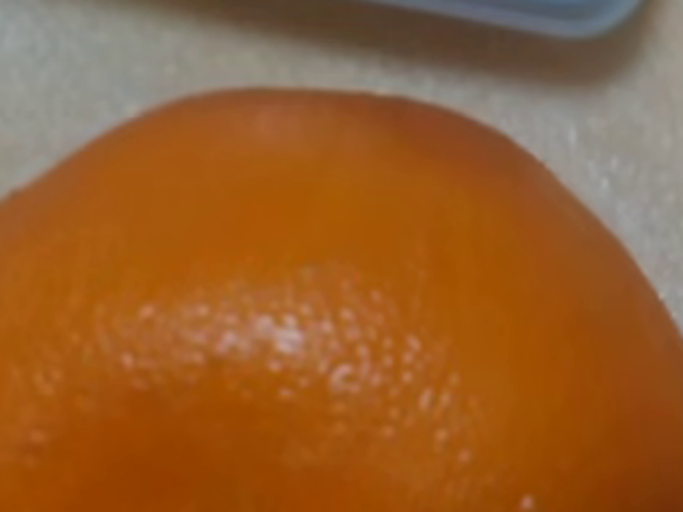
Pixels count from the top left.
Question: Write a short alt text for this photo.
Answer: Close-up of a glossy orange fruit on a pale surface

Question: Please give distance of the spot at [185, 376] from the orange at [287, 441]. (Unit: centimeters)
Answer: 0.7 centimeters

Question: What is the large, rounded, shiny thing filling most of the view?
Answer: It looks like an orange or a similar citrus fruit.

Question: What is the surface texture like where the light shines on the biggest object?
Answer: Bumpy and dimpled

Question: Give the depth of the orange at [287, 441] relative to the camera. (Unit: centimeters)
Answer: 7.9 centimeters

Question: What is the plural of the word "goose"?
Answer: Geese

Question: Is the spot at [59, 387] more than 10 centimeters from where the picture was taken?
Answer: no

